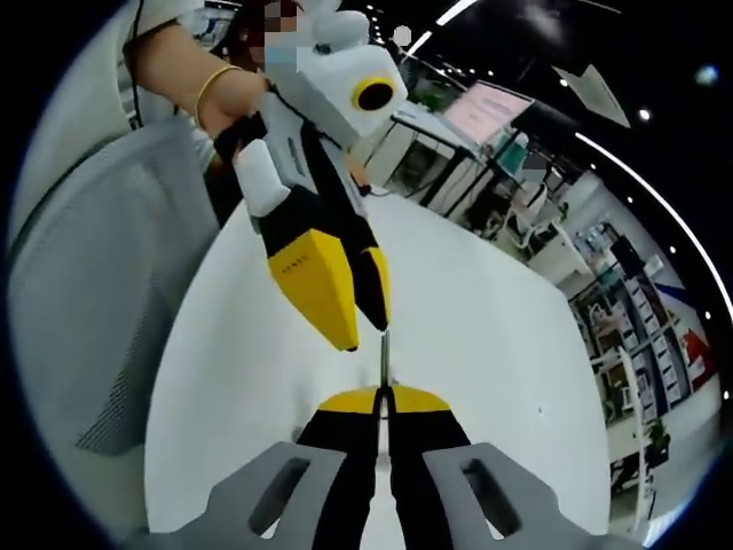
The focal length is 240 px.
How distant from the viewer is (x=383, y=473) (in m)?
0.18

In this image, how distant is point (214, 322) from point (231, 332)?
2.1 centimetres

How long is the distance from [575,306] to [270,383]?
4.41 m

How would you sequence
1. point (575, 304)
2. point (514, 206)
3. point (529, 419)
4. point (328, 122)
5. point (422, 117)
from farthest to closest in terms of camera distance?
point (575, 304)
point (514, 206)
point (422, 117)
point (529, 419)
point (328, 122)

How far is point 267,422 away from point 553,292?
100.3 centimetres

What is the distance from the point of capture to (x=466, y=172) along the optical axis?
1792mm

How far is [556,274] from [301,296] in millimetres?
3632

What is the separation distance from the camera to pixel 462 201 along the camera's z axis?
6.661ft

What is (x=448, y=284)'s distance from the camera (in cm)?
42.3

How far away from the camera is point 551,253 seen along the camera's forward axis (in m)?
2.76

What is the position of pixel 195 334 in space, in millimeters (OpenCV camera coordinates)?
(-174, 51, 178)

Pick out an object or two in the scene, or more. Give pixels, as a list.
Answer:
- thin cotter pin (383, 361)

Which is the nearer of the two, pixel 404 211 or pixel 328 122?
pixel 328 122

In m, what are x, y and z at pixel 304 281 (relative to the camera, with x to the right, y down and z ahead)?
(-0.028, 0.000, 0.087)

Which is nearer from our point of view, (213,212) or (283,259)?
(283,259)

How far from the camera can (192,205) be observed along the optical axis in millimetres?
213

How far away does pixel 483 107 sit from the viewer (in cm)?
54.4

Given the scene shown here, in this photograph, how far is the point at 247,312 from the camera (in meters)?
0.22
